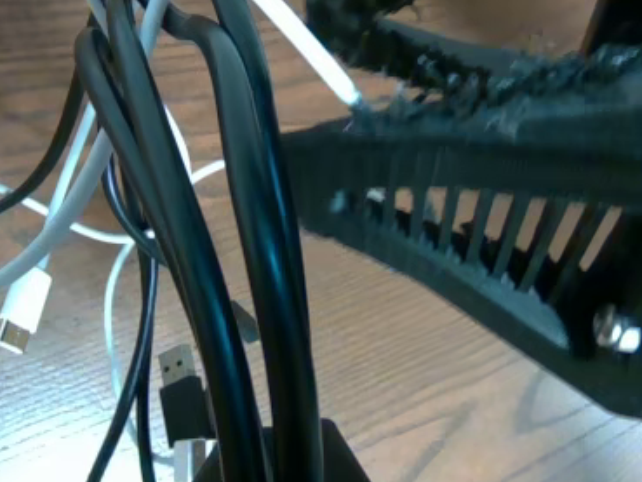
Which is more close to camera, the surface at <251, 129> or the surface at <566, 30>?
surface at <251, 129>
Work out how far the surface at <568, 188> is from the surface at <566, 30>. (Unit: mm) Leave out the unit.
424
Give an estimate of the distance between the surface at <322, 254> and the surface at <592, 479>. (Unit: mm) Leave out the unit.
304
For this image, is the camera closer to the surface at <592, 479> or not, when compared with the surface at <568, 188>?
no
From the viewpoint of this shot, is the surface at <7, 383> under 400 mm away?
yes
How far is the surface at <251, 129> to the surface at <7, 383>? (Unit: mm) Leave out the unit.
241
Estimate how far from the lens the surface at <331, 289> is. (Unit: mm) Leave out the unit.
337
